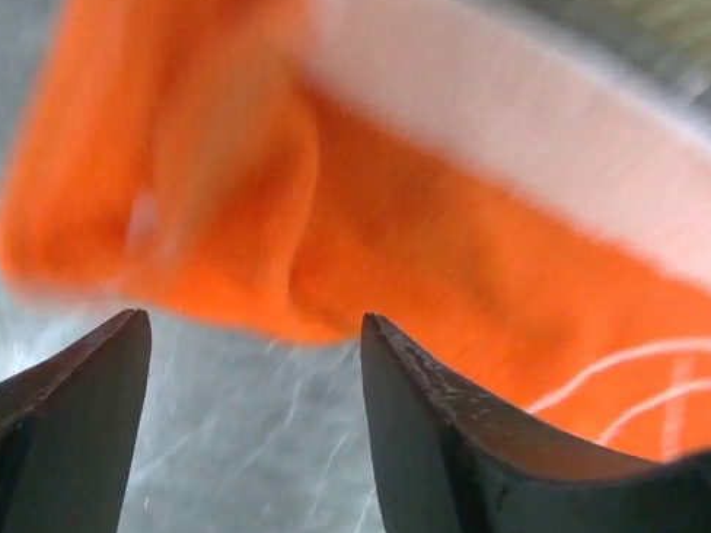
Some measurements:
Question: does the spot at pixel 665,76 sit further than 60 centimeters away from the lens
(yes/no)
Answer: no

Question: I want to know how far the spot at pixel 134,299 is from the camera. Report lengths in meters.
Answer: 0.247 meters

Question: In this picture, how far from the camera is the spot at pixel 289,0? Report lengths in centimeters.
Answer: 22.0 centimeters

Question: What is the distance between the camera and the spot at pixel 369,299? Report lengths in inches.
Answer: 10.2 inches

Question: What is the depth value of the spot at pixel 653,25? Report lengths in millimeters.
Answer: 278 millimeters

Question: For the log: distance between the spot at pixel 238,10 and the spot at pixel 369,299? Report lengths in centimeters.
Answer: 12.1 centimeters

